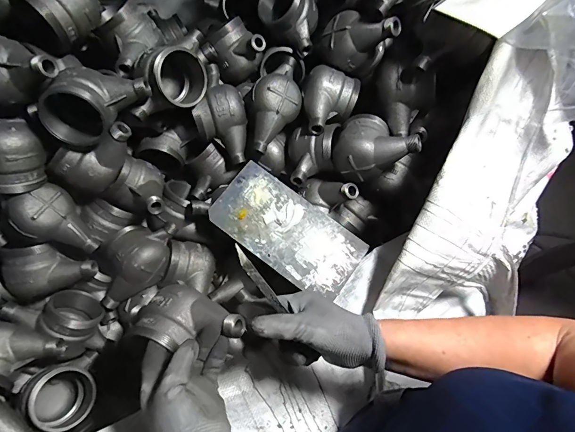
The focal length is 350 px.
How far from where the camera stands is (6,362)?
46.1cm

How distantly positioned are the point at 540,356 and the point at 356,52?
0.447 metres

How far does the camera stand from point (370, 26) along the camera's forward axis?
50.5 cm

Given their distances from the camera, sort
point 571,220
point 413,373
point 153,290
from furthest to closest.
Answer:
point 571,220, point 153,290, point 413,373

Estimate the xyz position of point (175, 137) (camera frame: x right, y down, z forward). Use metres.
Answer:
(-0.183, -0.129, 0.577)

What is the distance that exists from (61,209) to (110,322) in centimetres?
21.5

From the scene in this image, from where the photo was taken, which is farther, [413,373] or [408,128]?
[408,128]

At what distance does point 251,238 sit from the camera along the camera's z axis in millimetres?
552

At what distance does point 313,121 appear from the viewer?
55.0 centimetres

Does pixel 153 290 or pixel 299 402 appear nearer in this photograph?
pixel 299 402

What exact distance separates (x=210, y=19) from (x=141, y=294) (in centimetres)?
59.7

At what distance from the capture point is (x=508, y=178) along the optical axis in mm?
448

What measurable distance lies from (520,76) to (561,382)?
0.352 m

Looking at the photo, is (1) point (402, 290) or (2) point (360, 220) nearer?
(1) point (402, 290)

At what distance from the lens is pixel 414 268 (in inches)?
18.66

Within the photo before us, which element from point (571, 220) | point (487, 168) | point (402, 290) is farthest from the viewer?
point (571, 220)

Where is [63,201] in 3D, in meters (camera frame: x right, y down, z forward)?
(-0.324, -0.021, 0.511)

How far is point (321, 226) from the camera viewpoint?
566mm

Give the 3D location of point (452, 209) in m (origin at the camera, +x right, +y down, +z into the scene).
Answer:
(0.211, -0.009, 0.451)

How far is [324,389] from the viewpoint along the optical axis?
481 millimetres

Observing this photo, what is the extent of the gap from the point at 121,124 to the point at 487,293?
0.574 metres

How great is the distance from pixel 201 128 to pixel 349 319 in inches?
14.49

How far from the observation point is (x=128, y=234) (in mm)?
583
